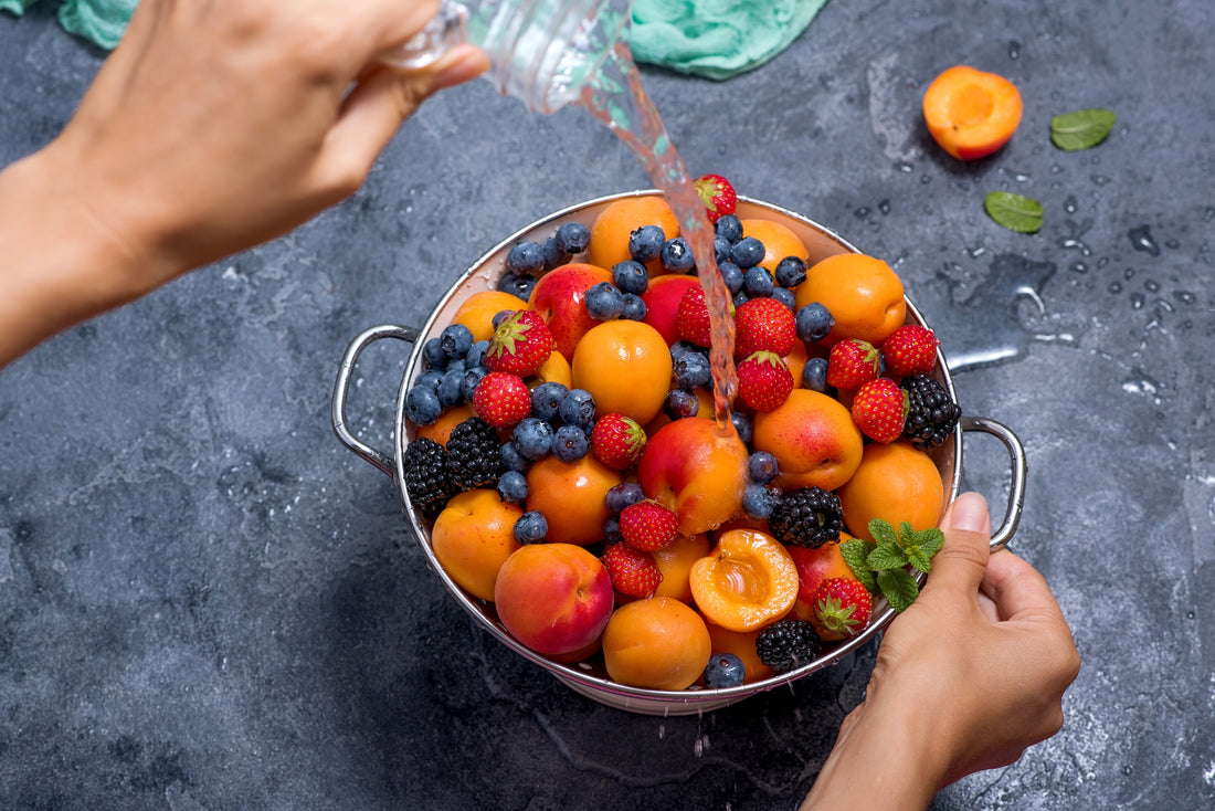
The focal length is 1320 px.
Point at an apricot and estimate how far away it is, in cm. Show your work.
Position in the image: (810, 440)
Opposite edges: (757, 413), (857, 466)
Size in the image = sqrt((857 - 757)**2 + (466 - 413)**2) = 113 px
Real size ~ 4.6 cm
Distance = focal length * real size / size in the image = 1320 * 4.6 / 113 = 53.7 cm
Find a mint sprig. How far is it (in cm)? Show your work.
Position in the image: (891, 559)
Opposite edges: (849, 568), (944, 543)
Size in the image = sqrt((944 - 849)**2 + (568 - 543)**2) = 98 px
Real size ~ 3.9 cm
Distance = focal length * real size / size in the image = 1320 * 3.9 / 98 = 52.5 cm
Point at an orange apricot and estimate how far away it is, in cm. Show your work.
Position in the image: (656, 644)
Opposite edges: (603, 642), (711, 645)
Size in the image = sqrt((711 - 603)**2 + (645 - 642)**2) = 108 px
Real size ~ 4.3 cm
Distance = focal length * real size / size in the image = 1320 * 4.3 / 108 = 52.6 cm
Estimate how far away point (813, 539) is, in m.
0.531
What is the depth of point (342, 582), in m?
0.686
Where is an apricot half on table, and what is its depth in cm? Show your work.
Position in the image: (971, 112)
Opposite edges: (923, 104), (1020, 119)
Size in the image = sqrt((1020 - 923)**2 + (119 - 104)**2) = 98 px
Real size ~ 5.5 cm
Distance = focal length * real size / size in the image = 1320 * 5.5 / 98 = 74.1 cm
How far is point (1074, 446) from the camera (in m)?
0.704
